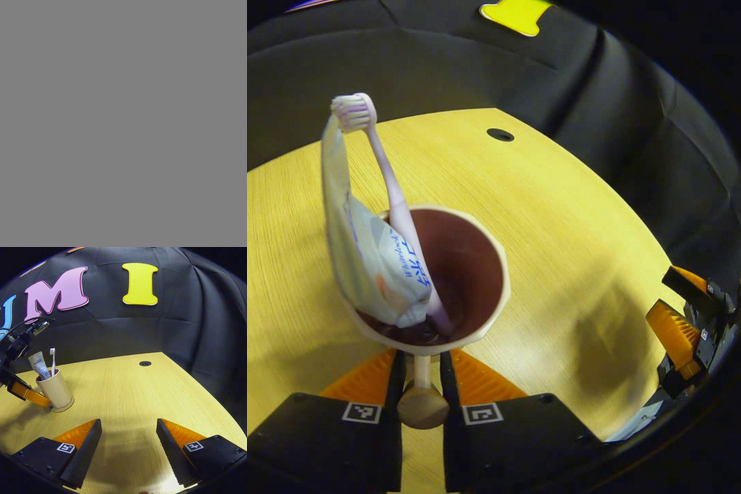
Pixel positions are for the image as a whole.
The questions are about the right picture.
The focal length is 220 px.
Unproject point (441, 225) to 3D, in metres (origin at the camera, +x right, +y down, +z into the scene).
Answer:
(-0.029, -0.014, 0.117)

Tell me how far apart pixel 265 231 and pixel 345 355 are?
0.689ft

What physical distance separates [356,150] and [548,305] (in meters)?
0.387

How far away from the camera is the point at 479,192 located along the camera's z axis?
12.05 inches

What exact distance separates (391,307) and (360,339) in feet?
0.449

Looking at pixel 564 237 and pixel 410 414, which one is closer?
pixel 410 414

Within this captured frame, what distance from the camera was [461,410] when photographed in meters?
0.061

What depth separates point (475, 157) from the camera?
348 mm

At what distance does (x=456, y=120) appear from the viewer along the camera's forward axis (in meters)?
0.401

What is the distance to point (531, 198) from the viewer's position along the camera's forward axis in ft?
1.108

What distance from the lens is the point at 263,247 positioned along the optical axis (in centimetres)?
15.4

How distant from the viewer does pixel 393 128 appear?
0.332 meters

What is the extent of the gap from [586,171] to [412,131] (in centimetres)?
38.7

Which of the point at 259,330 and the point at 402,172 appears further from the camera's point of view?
the point at 402,172

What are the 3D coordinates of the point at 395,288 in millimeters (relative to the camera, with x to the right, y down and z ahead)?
(-38, 19, 79)

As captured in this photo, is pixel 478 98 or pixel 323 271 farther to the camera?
pixel 478 98

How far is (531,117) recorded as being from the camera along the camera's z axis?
0.542 m
